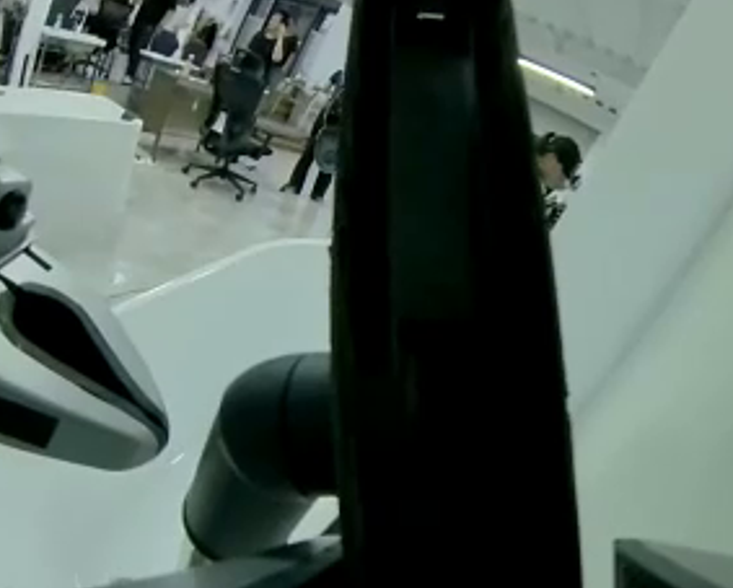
- From the camera, how far is the point at [167, 79] (feet)? No need to be exact.
- About 11 feet from the camera.
- From the camera, how far is the point at [198, 260] (feet)? No need to be exact.
- About 8 feet from the camera.
- From the camera, how far is the point at [255, 58] (feet)? No need to be exact.
- About 10 feet from the camera.
- From the camera, how far is the point at [609, 22] (feet)? No need to be exact.
- About 9 feet from the camera.
